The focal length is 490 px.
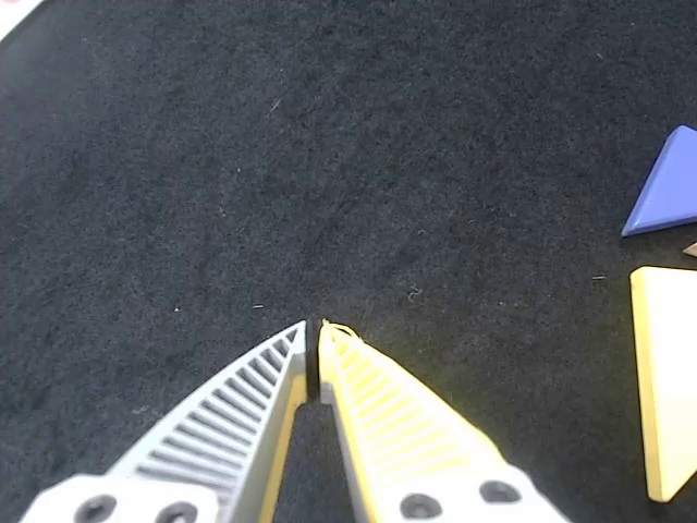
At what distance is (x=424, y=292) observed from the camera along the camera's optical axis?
0.522ft

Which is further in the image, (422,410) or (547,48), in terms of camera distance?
(547,48)

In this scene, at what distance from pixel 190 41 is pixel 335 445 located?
0.156 metres

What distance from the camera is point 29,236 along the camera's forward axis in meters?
0.167

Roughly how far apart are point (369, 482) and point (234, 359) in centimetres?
8.1

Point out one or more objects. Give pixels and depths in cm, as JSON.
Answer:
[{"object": "bare black desk", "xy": [328, 131], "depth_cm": 17.9}]

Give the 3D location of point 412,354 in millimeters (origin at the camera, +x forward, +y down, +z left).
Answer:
(153, 31, -23)

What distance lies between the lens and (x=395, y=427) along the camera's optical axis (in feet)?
0.309

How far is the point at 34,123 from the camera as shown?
18.1cm

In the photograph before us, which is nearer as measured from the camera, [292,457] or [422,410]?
[422,410]

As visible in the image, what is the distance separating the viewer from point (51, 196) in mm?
172

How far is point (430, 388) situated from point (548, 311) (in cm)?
4.5

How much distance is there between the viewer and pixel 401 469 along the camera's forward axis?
0.084m

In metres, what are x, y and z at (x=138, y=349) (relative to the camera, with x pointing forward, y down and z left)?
(0.154, 0.029, 0.061)

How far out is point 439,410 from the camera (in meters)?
0.097

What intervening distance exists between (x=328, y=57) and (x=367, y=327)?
0.345 feet

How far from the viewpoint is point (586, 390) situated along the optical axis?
149mm

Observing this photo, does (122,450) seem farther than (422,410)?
Yes
